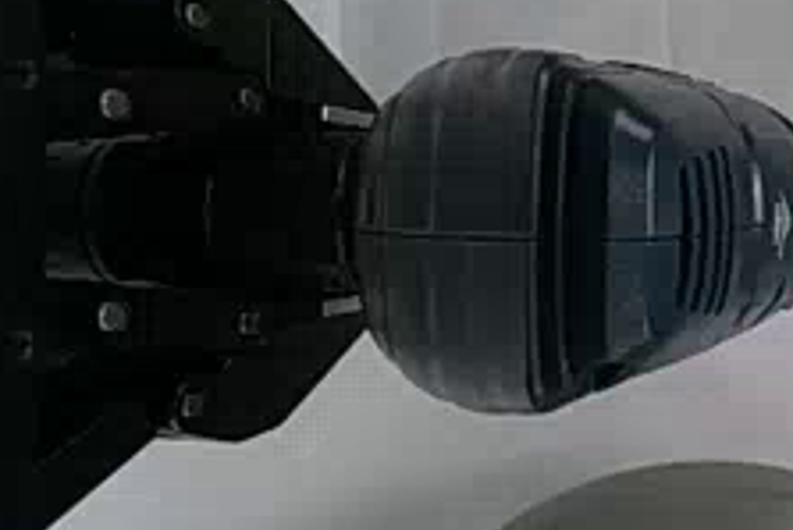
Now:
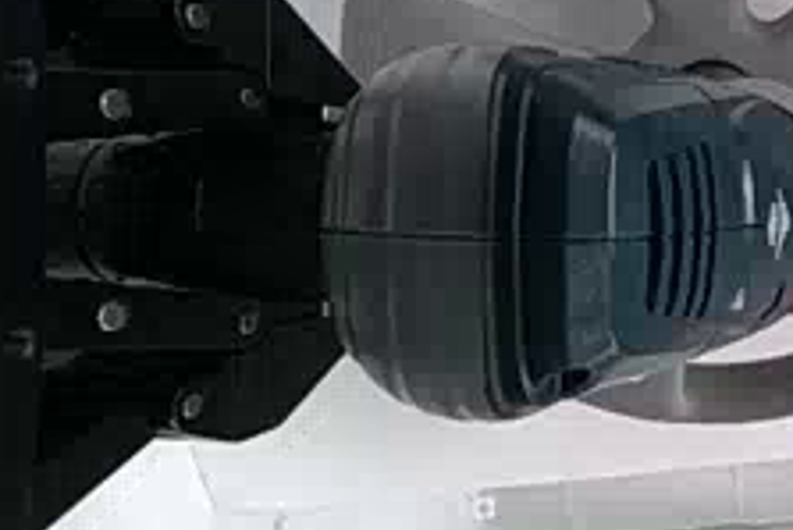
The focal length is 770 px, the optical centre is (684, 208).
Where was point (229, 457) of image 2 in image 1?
out of view
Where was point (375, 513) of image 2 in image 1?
out of view
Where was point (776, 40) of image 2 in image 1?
out of view
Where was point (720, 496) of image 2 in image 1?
out of view
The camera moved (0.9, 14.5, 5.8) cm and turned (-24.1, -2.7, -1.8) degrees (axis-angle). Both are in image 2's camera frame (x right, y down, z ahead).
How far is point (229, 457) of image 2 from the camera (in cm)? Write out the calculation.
Match in image 1: out of view, so can't triangulate
Depth by eye ≈ 43.4 cm
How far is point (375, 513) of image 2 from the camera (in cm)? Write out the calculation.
Match in image 1: out of view, so can't triangulate
Depth by eye ≈ 72.5 cm
